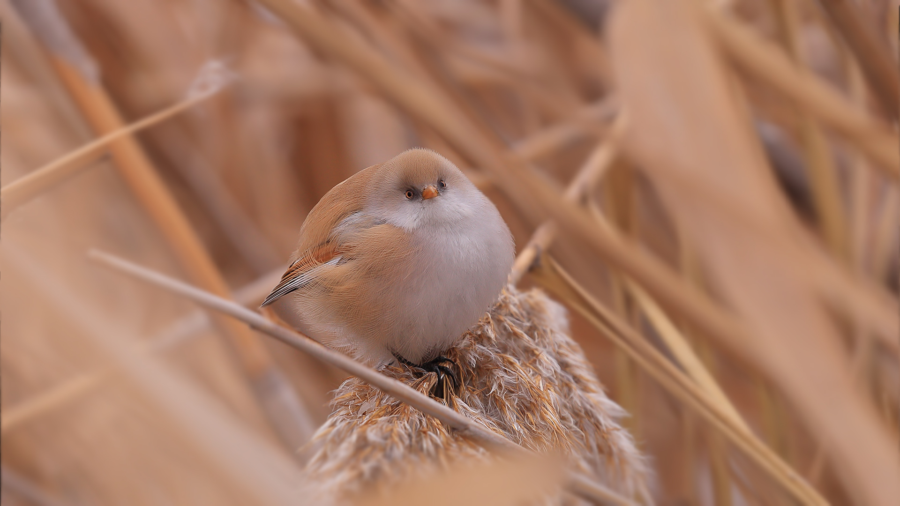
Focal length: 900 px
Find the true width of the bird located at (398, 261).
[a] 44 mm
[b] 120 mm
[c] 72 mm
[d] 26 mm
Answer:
[c]
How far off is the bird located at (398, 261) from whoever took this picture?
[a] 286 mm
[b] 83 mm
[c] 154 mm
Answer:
[a]
